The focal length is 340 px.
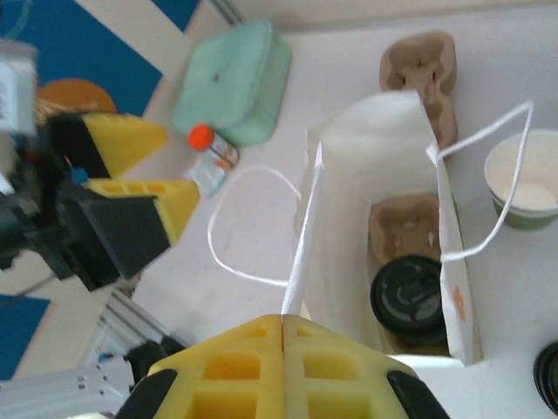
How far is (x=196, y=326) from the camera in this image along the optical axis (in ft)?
2.131

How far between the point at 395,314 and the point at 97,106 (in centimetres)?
65.6

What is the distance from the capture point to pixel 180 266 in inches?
28.56

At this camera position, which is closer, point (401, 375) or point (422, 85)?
point (401, 375)

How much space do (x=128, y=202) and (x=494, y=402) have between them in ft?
1.494

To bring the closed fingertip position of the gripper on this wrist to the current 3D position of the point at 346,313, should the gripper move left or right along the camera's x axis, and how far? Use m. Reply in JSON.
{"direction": "right", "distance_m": 0.074}

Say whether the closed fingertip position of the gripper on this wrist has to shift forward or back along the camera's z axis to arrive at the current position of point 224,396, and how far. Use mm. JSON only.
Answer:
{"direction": "back", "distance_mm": 35}

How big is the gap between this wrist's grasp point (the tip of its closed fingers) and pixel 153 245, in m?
0.130

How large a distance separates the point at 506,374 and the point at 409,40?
0.477 meters

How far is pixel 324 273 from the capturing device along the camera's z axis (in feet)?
1.136

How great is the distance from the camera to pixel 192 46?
2.668ft

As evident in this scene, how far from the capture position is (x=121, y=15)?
669 millimetres

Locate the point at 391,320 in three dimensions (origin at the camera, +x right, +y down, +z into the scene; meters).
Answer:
(0.115, 0.113, 0.346)

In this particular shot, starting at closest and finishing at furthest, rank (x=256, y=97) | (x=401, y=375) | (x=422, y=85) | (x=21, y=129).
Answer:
1. (x=401, y=375)
2. (x=21, y=129)
3. (x=422, y=85)
4. (x=256, y=97)

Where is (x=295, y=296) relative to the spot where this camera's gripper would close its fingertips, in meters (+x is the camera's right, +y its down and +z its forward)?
(0.004, -0.005, 0.018)

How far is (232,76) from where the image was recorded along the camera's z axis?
0.705 meters

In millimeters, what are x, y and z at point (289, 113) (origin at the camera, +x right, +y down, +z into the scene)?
(26, -198, 711)

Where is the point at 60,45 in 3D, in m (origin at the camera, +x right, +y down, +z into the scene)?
(-0.384, -0.290, 0.601)

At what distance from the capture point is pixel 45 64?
1.934 ft

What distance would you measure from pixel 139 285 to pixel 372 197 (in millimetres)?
562

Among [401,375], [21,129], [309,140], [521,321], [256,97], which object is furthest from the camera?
[256,97]

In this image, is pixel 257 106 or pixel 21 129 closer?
pixel 21 129

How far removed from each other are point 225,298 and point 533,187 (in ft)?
1.663

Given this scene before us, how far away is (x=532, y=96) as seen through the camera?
0.485 meters

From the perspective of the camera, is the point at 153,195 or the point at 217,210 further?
the point at 217,210

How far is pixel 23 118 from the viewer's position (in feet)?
0.579

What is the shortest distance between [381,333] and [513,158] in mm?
254
